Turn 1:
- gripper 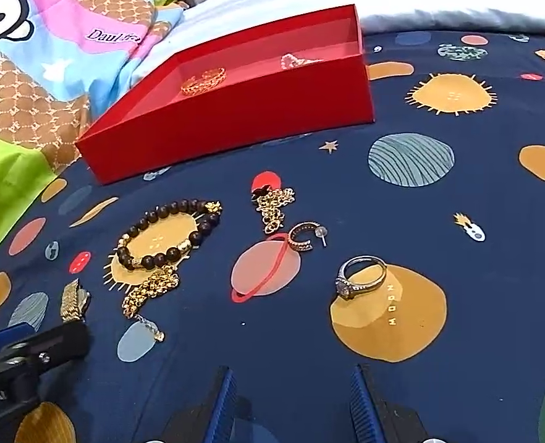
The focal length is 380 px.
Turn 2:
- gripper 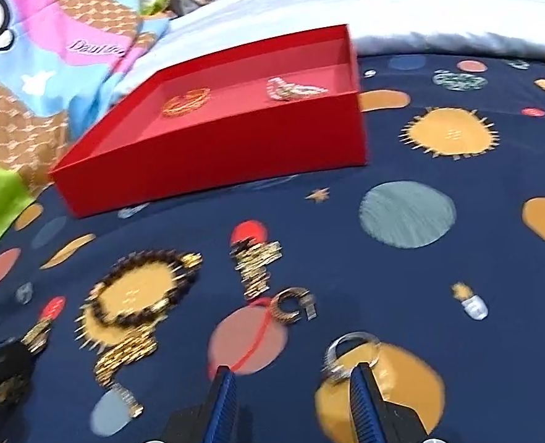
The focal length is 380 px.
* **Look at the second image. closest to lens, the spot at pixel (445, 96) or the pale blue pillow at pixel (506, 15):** The spot at pixel (445, 96).
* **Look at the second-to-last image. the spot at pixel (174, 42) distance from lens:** 22.9 inches.
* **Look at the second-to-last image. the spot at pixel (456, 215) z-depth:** 6.6 inches.
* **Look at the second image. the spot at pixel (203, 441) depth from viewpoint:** 3.1 inches.
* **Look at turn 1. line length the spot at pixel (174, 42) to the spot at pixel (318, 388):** 24.0 inches.
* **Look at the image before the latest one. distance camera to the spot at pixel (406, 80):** 11.6 inches.
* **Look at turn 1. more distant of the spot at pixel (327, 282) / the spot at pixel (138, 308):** The spot at pixel (138, 308).
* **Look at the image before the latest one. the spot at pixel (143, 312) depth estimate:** 7.3 inches.
